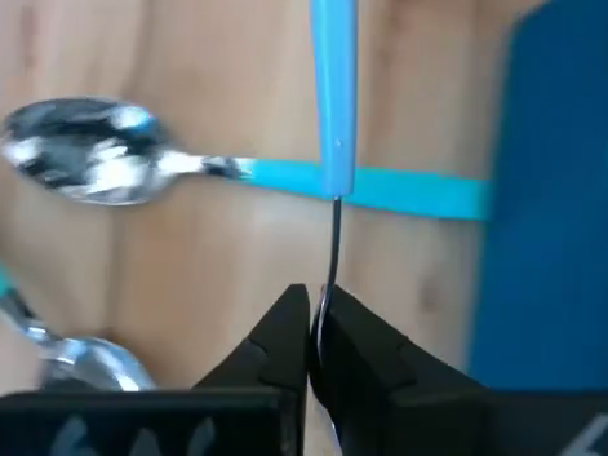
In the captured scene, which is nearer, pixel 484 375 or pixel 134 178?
pixel 134 178

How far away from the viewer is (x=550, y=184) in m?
0.171

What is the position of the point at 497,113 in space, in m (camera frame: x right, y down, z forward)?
(0.093, -0.055, 0.208)

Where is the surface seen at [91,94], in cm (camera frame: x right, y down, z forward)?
(-8.1, -5.1, 15.4)

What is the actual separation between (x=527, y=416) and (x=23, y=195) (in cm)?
16.8

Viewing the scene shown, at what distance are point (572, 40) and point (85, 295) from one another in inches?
8.39

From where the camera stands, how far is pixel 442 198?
198 millimetres

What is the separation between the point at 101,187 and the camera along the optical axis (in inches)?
5.90

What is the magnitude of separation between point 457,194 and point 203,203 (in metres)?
0.117

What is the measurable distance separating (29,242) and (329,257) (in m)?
0.121

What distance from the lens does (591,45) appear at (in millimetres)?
160

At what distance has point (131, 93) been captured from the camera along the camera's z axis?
0.158 m

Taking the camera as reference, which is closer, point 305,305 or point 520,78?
point 305,305

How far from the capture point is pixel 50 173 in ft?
0.470

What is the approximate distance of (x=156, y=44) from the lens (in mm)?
161

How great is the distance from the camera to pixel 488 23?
0.209m
